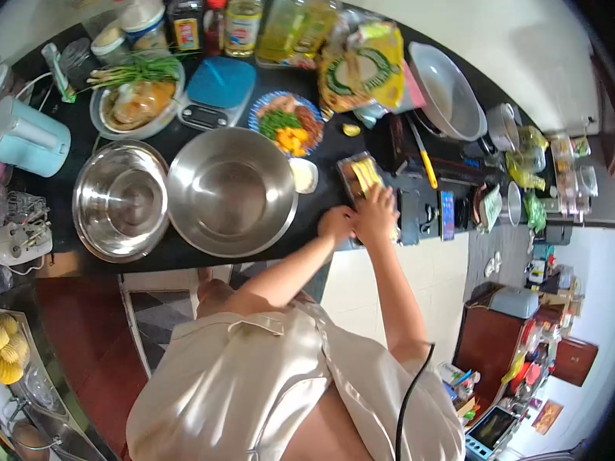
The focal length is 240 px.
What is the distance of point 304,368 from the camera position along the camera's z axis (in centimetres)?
21.8

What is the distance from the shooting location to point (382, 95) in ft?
1.409

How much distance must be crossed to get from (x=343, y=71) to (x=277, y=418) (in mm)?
606

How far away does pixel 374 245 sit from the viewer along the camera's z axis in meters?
0.441

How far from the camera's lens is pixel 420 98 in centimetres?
40.7

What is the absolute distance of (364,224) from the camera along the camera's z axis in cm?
47.3

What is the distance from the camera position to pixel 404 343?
1.203 feet

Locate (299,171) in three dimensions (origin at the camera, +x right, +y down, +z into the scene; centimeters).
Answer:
(-1.7, -13.2, 52.0)

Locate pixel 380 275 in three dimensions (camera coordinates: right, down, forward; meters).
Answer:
(0.140, 0.084, 0.429)

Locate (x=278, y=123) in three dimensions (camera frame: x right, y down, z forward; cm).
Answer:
(-6.1, -24.1, 49.5)

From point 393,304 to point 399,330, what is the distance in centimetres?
5.0

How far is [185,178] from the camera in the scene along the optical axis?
1.296 ft

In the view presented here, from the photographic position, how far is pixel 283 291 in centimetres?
42.5

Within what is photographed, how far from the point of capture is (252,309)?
0.339 metres

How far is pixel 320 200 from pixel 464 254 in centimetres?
208.1

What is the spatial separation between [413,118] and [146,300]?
59.34 inches
